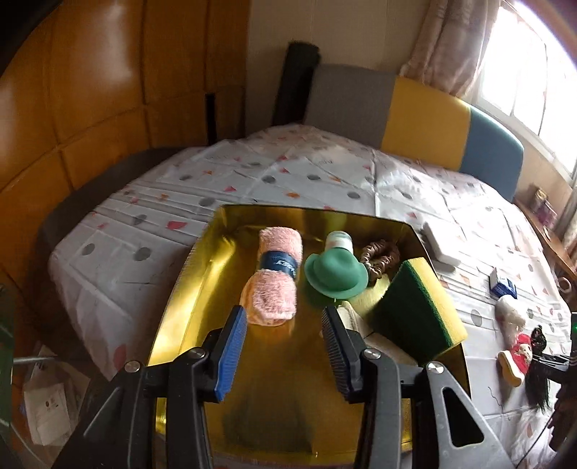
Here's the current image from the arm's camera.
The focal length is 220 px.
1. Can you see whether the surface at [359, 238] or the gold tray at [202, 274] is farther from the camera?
The surface at [359, 238]
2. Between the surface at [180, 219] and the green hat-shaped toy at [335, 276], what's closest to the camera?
The green hat-shaped toy at [335, 276]
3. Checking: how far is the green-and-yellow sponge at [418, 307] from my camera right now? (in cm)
18.0 cm
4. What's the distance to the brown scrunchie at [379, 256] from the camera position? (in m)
0.290 m
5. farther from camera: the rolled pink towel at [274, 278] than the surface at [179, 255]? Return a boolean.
False
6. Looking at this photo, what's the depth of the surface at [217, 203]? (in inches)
15.1 in
